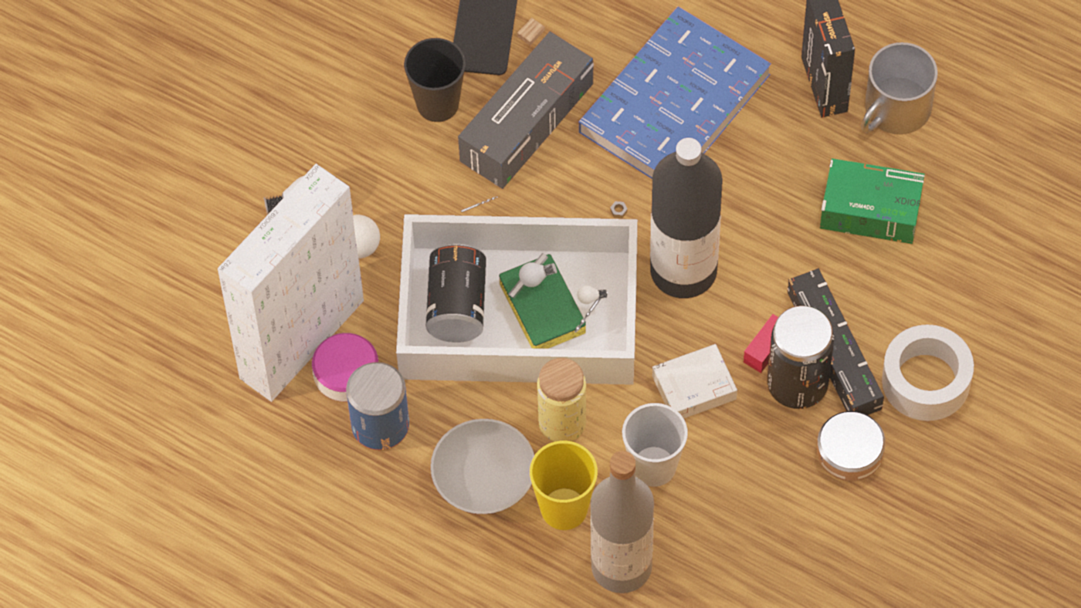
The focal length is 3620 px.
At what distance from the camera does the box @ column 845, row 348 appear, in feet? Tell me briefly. 15.1 ft or so.
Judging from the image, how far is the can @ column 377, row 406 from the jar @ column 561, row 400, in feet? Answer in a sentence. I'd say 0.8 ft.
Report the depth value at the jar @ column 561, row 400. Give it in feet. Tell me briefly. Somewhere near 14.7 ft.
